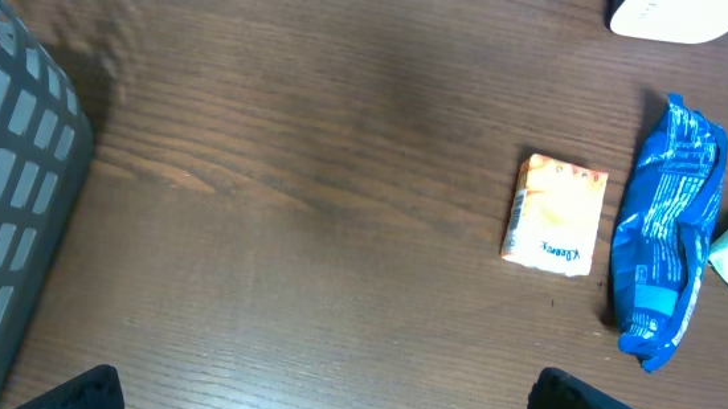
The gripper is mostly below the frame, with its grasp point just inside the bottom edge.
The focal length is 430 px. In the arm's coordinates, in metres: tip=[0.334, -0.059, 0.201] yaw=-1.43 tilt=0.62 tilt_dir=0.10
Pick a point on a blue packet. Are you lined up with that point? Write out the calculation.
Blue packet: at (671, 200)
Where the gripper would land if it went straight down: (312, 337)
Gap right in the picture: about 0.251 m
Gap up in the picture: about 0.098 m
Picture right, in the arm's axes = (cos(yaw), sin(yaw)) = (cos(-1.43), sin(-1.43)) = (0.140, -0.990)
Picture up, in the arm's axes = (-sin(yaw), cos(yaw)) = (0.990, 0.140)
Move = gap right * picture right + gap up * picture up = 0.251 * (0.140, -0.990) + 0.098 * (0.990, 0.140) = (0.132, -0.235) m
Goal = tip + move = (0.334, -0.059) + (0.132, -0.235) = (0.466, -0.294) m
Length of the move = sqrt(0.132^2 + (-0.235)^2) = 0.270 m
Lined up (within 0.02 m)? 0.270 >= 0.02, so no
